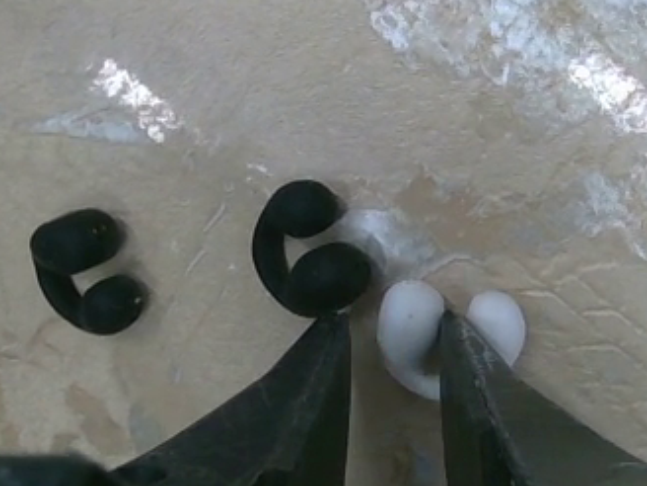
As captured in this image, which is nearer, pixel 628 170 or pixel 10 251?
pixel 628 170

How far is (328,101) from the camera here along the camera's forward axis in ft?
0.520

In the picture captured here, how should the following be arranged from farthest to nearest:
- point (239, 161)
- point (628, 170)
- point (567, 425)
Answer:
point (239, 161) → point (628, 170) → point (567, 425)

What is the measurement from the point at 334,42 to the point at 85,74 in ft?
0.183

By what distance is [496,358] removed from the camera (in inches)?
4.67

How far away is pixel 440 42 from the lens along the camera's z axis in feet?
0.496

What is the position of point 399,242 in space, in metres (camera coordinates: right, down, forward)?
(0.016, 0.000, 0.157)

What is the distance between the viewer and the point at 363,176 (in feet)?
0.518

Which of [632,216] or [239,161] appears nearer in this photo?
[632,216]

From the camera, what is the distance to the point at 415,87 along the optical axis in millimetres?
153

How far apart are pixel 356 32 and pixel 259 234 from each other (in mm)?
45

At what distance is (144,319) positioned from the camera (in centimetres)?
17.4

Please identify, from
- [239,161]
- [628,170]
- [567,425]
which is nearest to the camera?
[567,425]

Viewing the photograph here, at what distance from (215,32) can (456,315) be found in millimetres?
77

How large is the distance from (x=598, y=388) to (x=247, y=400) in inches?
3.15

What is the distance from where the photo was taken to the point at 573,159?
146mm

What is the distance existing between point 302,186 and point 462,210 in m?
0.032

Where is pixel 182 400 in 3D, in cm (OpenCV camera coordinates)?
(-3.0, 3.4, 17.3)

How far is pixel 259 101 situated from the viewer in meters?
0.163

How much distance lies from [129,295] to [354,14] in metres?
0.074

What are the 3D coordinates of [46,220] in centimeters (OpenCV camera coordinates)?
(-6.1, -0.5, 17.8)

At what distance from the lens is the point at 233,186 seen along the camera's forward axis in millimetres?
166

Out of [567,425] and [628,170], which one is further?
[628,170]
